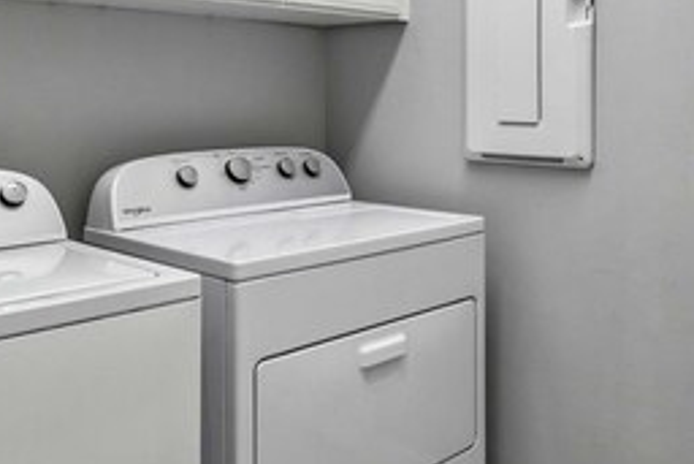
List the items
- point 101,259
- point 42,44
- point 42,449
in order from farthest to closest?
point 42,44, point 101,259, point 42,449

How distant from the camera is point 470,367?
1985mm

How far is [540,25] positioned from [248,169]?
843 mm

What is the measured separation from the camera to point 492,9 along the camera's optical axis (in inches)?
77.6

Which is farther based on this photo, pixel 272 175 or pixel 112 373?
pixel 272 175

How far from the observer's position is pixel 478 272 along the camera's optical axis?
198 centimetres

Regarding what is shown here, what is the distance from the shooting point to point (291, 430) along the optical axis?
1648 mm

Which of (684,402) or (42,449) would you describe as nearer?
(42,449)

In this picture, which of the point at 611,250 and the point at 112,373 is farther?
the point at 611,250

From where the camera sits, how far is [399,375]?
5.98 ft

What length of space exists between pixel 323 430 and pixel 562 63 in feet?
3.16

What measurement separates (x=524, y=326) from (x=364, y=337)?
0.54m

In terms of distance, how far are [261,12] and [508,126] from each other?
720 millimetres

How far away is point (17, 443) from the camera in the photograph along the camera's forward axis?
4.38ft

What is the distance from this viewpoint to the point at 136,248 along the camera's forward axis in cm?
182

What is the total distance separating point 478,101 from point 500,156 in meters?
0.15

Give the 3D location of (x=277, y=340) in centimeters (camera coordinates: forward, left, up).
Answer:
(161, 12, -19)

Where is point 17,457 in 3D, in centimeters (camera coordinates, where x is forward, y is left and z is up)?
(134, 46, -31)

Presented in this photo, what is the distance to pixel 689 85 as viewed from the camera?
1.65 meters

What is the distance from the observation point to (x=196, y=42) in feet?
7.35

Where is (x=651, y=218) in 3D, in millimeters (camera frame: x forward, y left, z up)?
(1769, -695, 28)

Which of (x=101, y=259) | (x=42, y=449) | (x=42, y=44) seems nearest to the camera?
(x=42, y=449)

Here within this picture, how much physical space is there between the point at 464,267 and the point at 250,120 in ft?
2.64
